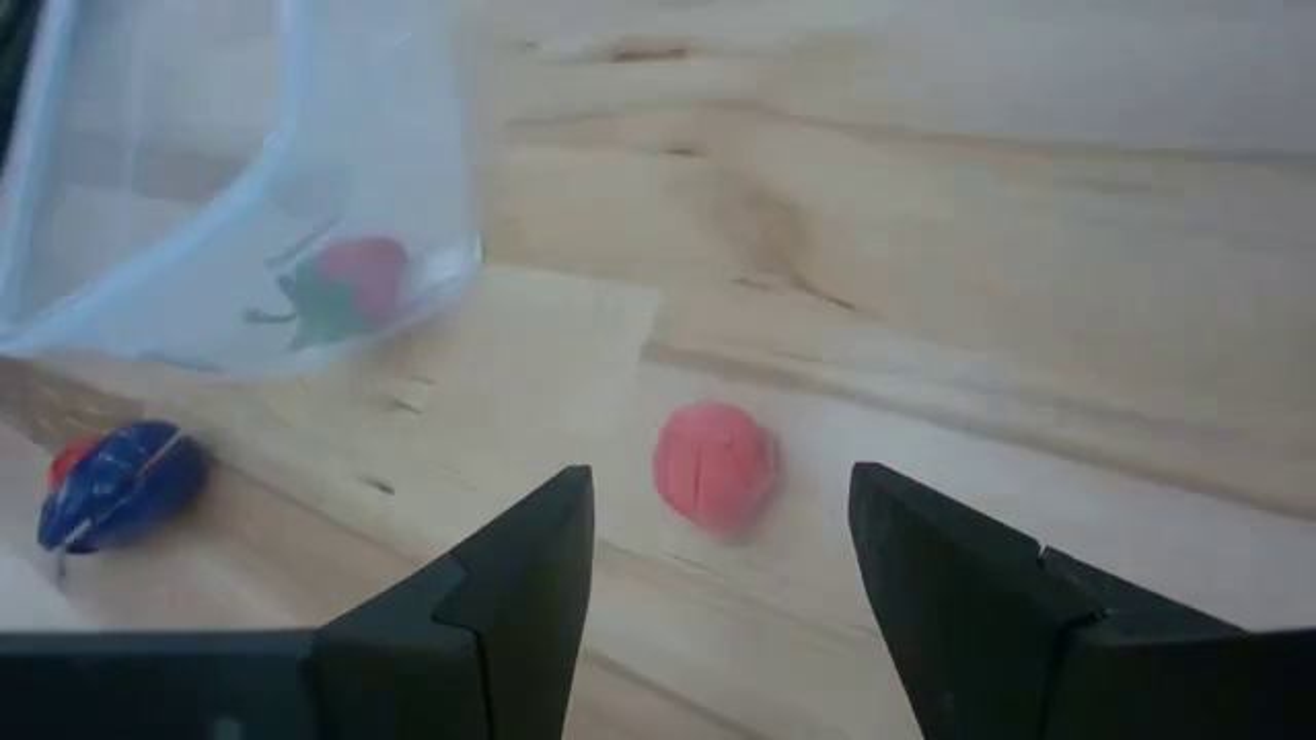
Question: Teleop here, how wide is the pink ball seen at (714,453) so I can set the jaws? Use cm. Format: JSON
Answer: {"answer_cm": 3.1}

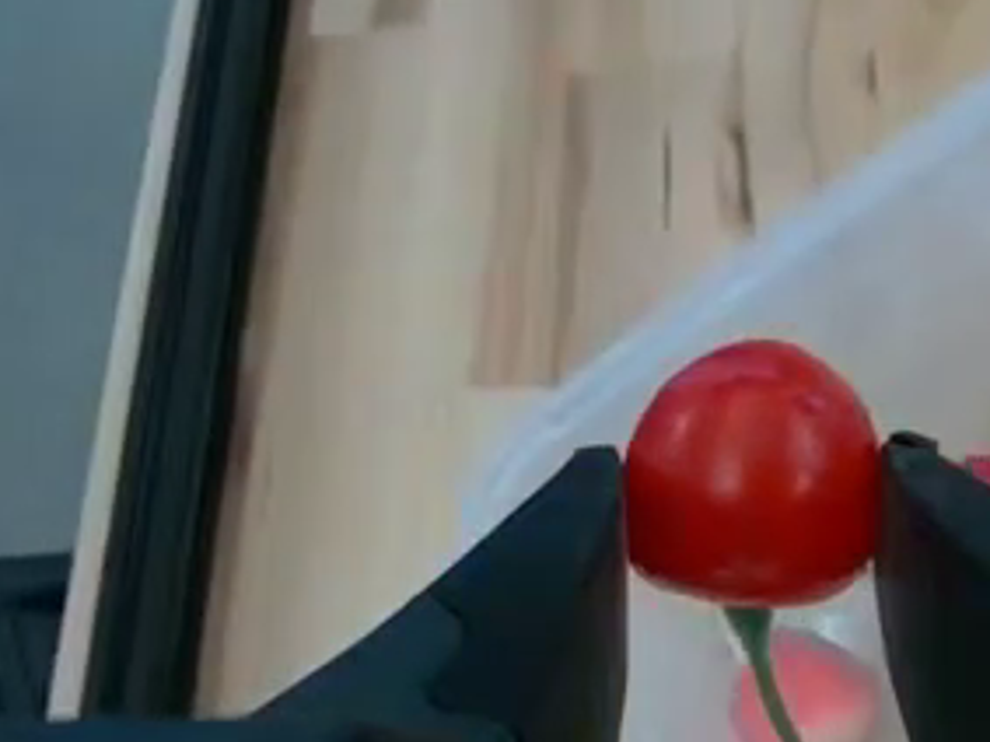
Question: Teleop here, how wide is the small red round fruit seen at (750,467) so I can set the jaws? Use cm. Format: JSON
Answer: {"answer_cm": 2.3}

